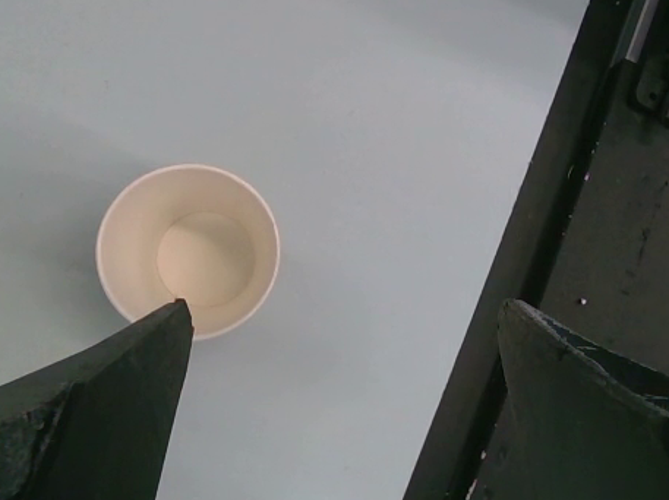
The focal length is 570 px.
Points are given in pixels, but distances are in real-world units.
Query: Give me the direct distance from the point at column 410, row 326 to the point at column 605, row 265. Roughly is fine. Spell it out.
Result: six inches
Query: Please report the distance between the lens and the black base rail located at column 577, row 259. Roughly is fine. Spell it out.
Result: sixteen inches
Query: What depth does the camera see the point at column 605, row 265 at? Roughly is fine. Spell it out.
Result: sixteen inches
Query: How far away does the point at column 608, row 475 sit from the point where this was shot? Roughly is fine. Spell it out.
Result: three inches
Query: Quick one: depth of the point at column 618, row 366? Roughly is fine. Spell it out.
Result: four inches
Query: Estimate how far from the lens the point at column 230, row 486 is. Roughly is fine. Spell it out.
Result: fourteen inches
Query: What is the distance between the camera and the point at column 8, row 199? Roughly is fine. Spell it out.
Result: fourteen inches
Query: Please compute the straight-line distance between the black base rail located at column 577, row 259 and the point at column 608, row 475. Roughly is fine. Spell it out.
Result: fourteen inches
